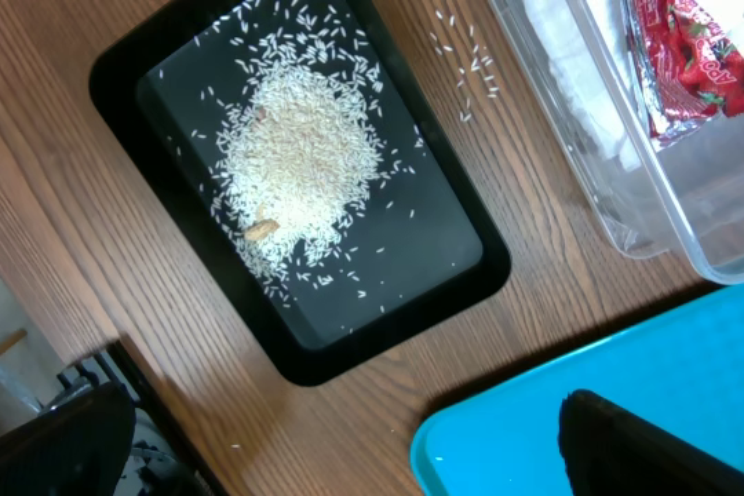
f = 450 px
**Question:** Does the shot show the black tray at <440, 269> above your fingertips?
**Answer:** Yes

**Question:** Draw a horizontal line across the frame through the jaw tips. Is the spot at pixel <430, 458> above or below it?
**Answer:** Below

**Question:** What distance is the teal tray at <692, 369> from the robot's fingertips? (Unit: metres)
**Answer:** 0.381 metres

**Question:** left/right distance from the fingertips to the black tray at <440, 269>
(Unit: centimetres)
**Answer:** Right: 7.0 centimetres

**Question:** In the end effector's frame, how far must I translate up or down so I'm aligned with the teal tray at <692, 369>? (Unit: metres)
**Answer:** Down: 0.169 metres

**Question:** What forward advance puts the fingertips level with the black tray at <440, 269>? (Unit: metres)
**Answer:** 0.235 metres

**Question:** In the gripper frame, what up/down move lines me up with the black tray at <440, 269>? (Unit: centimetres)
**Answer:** Down: 9.4 centimetres

